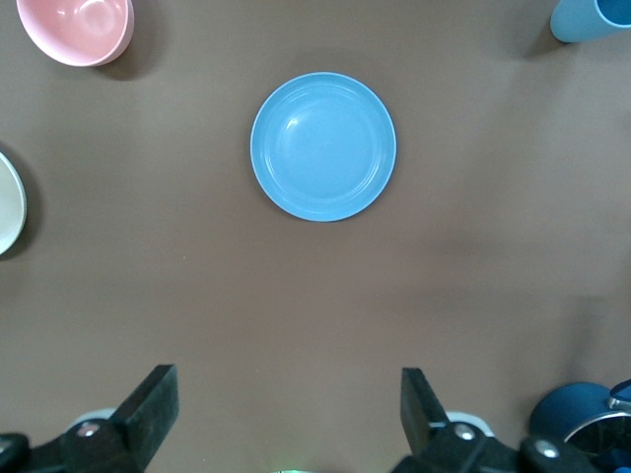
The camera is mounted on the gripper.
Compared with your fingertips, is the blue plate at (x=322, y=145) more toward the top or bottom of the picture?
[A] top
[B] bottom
A

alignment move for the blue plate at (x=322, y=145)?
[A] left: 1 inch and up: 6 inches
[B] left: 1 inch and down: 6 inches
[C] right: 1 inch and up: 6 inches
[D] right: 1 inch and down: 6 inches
C

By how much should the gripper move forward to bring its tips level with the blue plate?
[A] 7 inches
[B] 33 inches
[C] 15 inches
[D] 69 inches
C

